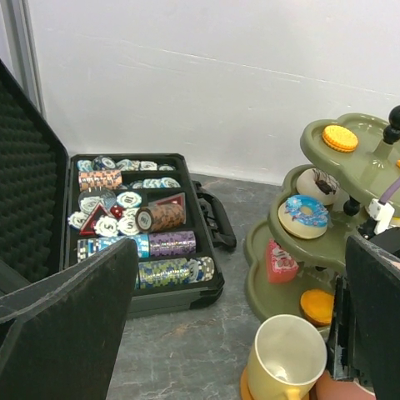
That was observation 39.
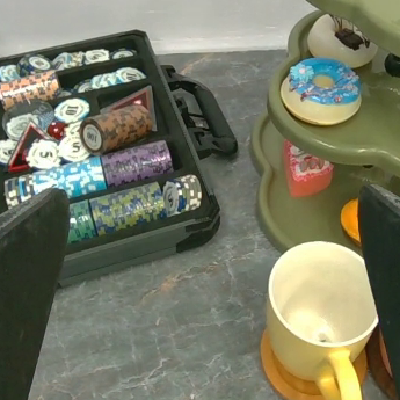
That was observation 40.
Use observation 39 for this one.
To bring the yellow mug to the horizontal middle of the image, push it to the left.
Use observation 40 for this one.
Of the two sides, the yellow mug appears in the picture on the right.
